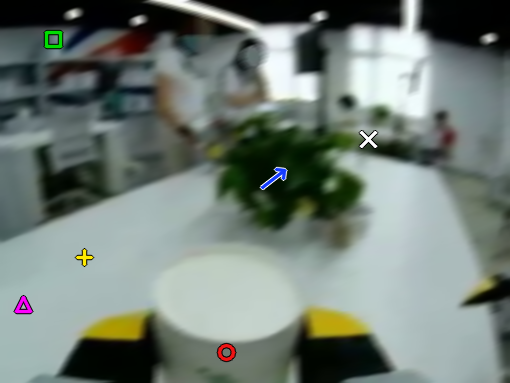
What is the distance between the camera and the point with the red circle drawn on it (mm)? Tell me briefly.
Looks like 74 millimetres.
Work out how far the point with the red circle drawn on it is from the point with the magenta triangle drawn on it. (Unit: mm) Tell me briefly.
Approximately 585 millimetres.
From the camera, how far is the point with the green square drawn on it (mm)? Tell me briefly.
The camera is 3590 millimetres from the point with the green square drawn on it.
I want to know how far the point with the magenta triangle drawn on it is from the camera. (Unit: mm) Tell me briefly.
Looks like 407 millimetres.
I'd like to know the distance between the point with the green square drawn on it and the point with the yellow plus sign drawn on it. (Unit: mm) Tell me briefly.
Roughly 5087 millimetres in a straight line.
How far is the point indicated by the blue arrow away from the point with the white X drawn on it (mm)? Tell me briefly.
That's roughly 2864 millimetres.
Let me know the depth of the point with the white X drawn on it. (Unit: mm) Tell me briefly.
It's about 3116 millimetres away.
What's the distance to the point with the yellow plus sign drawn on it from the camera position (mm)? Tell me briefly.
Maybe 597 millimetres.
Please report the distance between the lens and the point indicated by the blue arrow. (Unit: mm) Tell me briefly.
Close to 601 millimetres.
